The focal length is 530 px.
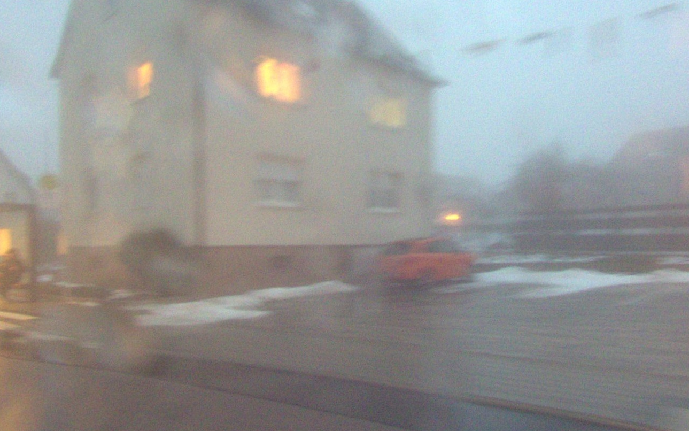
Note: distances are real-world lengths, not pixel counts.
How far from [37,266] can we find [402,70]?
48.5 feet

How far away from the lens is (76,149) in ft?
59.0

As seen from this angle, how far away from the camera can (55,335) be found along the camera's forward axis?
928 cm

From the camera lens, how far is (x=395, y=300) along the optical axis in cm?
1428

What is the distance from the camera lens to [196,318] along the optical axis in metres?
10.9

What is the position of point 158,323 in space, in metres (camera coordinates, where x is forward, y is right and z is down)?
(10.24, -3.59, 2.02)

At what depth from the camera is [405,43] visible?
119 centimetres

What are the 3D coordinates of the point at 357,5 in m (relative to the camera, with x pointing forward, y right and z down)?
(1.14, 0.03, -0.43)

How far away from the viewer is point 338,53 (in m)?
1.37

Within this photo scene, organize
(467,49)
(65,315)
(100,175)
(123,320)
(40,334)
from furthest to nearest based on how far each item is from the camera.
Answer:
(100,175) > (65,315) > (123,320) > (40,334) > (467,49)

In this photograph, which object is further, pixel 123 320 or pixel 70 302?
pixel 70 302

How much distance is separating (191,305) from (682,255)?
15.3m

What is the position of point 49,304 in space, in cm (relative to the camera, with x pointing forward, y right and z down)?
(1356, -748, 220)

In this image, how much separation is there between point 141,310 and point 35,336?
2.52 m

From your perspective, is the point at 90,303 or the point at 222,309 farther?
the point at 90,303

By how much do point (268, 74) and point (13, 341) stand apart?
9517mm

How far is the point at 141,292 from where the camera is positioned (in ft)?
47.8

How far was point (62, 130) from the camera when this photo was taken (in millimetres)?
18929

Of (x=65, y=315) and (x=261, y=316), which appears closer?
(x=261, y=316)

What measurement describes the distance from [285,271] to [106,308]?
4897mm

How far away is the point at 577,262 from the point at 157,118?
60.2 feet

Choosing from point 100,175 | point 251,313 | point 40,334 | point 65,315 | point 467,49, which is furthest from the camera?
point 100,175

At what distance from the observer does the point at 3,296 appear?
1350 cm
